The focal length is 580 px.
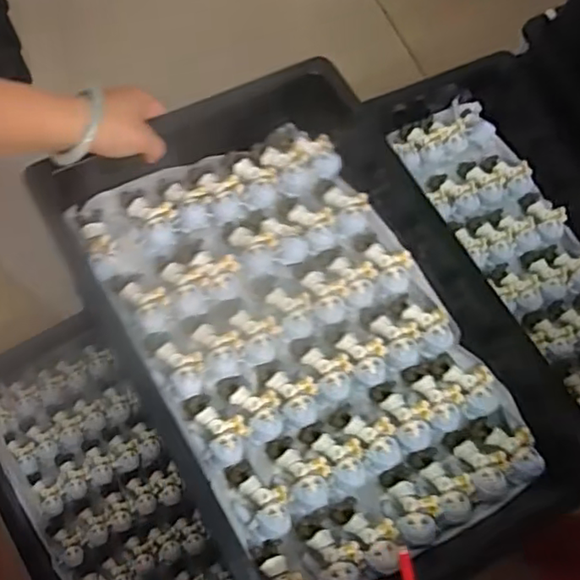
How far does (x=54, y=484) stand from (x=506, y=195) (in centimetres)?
66.7

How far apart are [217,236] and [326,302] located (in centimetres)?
11.9

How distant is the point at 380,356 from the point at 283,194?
179 mm

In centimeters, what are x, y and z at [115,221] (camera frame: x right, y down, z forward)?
(-17.1, -6.3, 54.5)

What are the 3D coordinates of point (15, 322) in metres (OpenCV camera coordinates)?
(-0.516, 0.063, 1.009)

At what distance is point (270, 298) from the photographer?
522 mm

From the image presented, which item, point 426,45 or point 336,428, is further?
point 426,45

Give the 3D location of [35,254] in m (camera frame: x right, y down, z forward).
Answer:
(-0.478, -0.062, 1.028)

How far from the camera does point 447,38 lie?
51.79 inches

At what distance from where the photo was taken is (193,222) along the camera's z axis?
53.7 cm

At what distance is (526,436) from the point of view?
526 mm

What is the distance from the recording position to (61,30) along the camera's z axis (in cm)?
118.8

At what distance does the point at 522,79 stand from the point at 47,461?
2.562ft

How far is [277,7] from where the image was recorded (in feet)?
4.124

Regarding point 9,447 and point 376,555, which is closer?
point 376,555

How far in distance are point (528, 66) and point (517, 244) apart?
23.2 cm

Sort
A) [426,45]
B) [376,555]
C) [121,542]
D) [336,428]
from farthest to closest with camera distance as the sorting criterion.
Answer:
[426,45]
[121,542]
[336,428]
[376,555]

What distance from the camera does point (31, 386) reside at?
740 millimetres

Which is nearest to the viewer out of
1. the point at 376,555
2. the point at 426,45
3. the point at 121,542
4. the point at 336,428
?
the point at 376,555

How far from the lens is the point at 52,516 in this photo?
0.692 metres

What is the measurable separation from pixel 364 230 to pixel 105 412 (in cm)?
42.5

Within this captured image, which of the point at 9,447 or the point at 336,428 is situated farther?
the point at 9,447

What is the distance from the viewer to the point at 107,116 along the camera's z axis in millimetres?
470
